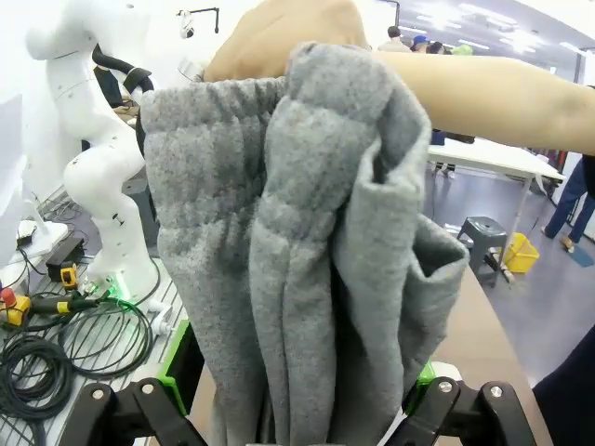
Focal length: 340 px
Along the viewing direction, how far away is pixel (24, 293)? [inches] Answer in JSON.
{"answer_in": 28.3}
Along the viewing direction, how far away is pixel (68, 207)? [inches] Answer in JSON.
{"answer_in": 107.1}
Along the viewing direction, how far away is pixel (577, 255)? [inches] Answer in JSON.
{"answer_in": 95.5}
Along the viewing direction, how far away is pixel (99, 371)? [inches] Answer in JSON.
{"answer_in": 22.8}
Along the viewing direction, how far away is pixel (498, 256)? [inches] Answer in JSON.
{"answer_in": 80.0}
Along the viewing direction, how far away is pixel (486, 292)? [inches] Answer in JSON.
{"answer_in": 80.3}
